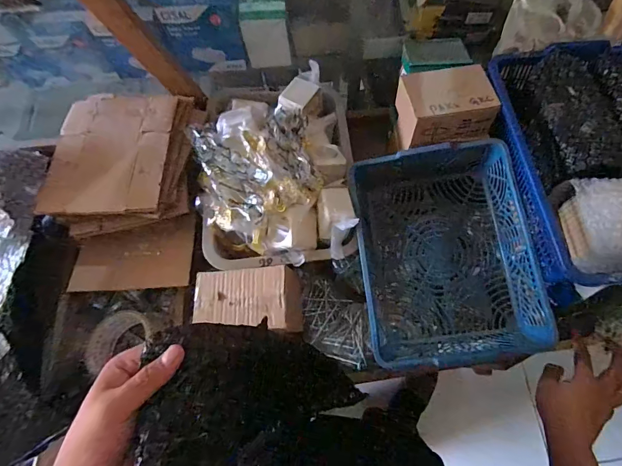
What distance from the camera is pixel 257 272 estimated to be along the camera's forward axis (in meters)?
0.505

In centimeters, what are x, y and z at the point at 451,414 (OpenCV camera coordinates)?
(39.8, 50.6, 100.8)

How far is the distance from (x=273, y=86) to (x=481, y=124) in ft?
1.212

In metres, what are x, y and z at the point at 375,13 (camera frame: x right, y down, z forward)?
(0.109, -0.365, 0.574)

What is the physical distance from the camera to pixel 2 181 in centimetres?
51.9

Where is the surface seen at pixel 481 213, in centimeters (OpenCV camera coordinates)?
(26.7, -3.1, 53.9)

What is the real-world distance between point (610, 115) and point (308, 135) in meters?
0.421

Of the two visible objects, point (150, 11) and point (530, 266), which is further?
point (150, 11)

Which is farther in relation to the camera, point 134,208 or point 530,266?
point 134,208

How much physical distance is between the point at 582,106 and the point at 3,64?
83.3 cm

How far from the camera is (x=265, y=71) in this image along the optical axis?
2.106 feet

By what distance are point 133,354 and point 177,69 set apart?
45.4 cm

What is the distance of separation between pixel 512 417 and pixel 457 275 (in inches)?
23.02

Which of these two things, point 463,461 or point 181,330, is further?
point 463,461

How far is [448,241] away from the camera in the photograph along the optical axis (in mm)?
549

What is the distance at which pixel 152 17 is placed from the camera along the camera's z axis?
1.725 ft

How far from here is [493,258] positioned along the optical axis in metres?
0.525

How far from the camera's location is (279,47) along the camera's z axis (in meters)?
0.582

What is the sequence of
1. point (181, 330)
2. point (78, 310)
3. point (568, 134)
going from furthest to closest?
point (78, 310), point (568, 134), point (181, 330)

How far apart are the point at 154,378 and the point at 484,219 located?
0.476 m

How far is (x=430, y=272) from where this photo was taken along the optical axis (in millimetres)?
547

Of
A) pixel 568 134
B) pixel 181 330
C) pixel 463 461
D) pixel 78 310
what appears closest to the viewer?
pixel 181 330

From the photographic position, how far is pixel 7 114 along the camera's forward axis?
2.401 ft
